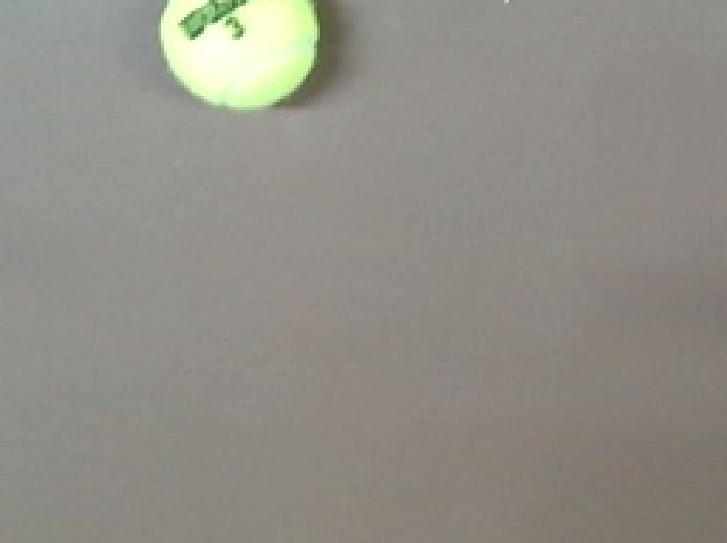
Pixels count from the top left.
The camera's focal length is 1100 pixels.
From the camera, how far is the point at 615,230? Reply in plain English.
538 millimeters, roughly.
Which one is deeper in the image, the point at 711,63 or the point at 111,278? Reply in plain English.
The point at 111,278 is farther.
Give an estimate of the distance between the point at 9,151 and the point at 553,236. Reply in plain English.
About 277 millimeters, straight-line.
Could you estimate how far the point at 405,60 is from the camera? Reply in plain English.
Looks like 534 millimeters.
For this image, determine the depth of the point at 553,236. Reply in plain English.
Approximately 544 millimeters.
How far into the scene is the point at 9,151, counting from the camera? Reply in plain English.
It's 580 millimeters away.
